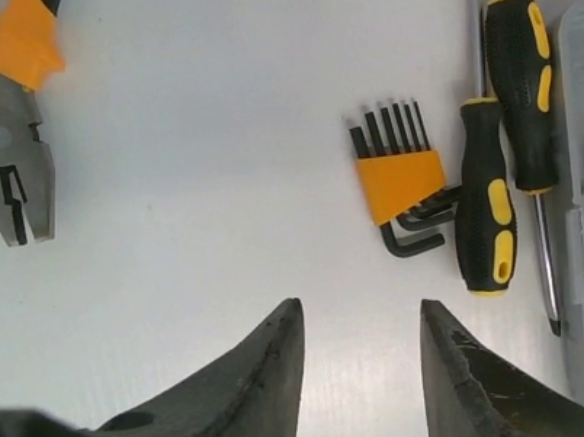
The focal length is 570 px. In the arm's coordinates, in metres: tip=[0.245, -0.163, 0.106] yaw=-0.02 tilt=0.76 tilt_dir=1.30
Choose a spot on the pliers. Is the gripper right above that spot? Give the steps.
Pliers: pixel (10, 166)
Spot straight below the gripper: (310, 258)
Error right in the image: about -0.107 m
Error up in the image: about 0.040 m
Image right, in the arm's axes = (cos(yaw), sin(yaw)) = (cos(-0.02), sin(-0.02)) = (1.000, -0.020)
Image up, in the arm's axes = (-sin(yaw), cos(yaw)) = (0.020, 1.000)
Move = error right * image right + error up * image up = -0.107 * (1.000, -0.020) + 0.040 * (0.020, 1.000) = (-0.106, 0.042) m
New position = tip + move = (0.245, -0.163) + (-0.106, 0.042) = (0.139, -0.121) m
Length of the move = sqrt((-0.106)^2 + 0.042^2) = 0.114 m
Lined up (within 0.02 m)? 0.114 >= 0.02, so no
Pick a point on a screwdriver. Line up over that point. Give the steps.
Screwdriver: pixel (514, 31)
Spot straight below the gripper: (310, 258)
Error right in the image: about 0.081 m
Error up in the image: about 0.093 m
Image right, in the arm's axes = (cos(yaw), sin(yaw)) = (cos(-0.02), sin(-0.02)) = (1.000, -0.020)
Image up, in the arm's axes = (-sin(yaw), cos(yaw)) = (0.020, 1.000)
Move = error right * image right + error up * image up = 0.081 * (1.000, -0.020) + 0.093 * (0.020, 1.000) = (0.083, 0.091) m
New position = tip + move = (0.245, -0.163) + (0.083, 0.091) = (0.328, -0.072) m
Length of the move = sqrt(0.083^2 + 0.091^2) = 0.123 m
Lined up to begin with (within 0.02 m)? 0.123 >= 0.02, so no
